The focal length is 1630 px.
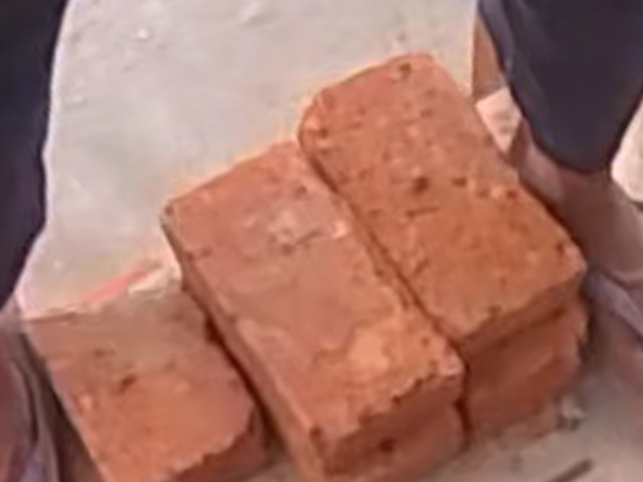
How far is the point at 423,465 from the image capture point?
1025 mm

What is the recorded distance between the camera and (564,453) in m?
1.037

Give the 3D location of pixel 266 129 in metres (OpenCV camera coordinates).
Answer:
(-0.088, -0.182, 2.683)

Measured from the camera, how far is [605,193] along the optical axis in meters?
1.044

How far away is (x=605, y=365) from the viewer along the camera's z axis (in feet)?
3.429

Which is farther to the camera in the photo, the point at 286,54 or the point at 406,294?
the point at 286,54

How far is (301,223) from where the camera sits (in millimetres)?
1010

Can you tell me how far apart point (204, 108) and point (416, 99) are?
166.6cm

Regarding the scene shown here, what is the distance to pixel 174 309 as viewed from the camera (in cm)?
103.5

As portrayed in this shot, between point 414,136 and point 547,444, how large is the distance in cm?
21.6

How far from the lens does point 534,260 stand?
3.266 ft

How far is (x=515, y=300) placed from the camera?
0.981m

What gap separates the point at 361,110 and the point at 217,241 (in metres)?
0.132

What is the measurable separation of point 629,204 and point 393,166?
6.38 inches

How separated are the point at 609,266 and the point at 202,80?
5.723 feet

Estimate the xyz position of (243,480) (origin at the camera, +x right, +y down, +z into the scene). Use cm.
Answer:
(-4.8, 14.8, 100.7)

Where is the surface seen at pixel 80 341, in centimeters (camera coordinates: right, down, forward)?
(-14.8, 6.2, 101.7)

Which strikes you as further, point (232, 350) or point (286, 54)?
point (286, 54)

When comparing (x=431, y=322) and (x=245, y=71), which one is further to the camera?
(x=245, y=71)

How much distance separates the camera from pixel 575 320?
1.019 m

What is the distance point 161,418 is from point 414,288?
17.2cm
